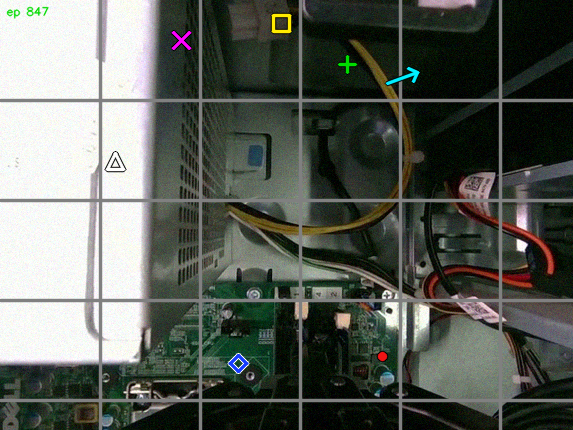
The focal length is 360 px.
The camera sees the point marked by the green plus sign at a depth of 161 mm.
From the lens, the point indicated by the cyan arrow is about 167 mm away.
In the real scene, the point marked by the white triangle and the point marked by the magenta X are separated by 32 mm, point to point.
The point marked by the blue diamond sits 189 mm from the camera.
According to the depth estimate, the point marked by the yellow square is 116 mm from the camera.
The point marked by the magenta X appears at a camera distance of 68 mm.
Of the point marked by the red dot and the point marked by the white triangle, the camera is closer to the point marked by the white triangle.
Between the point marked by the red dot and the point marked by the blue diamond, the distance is 79 mm.
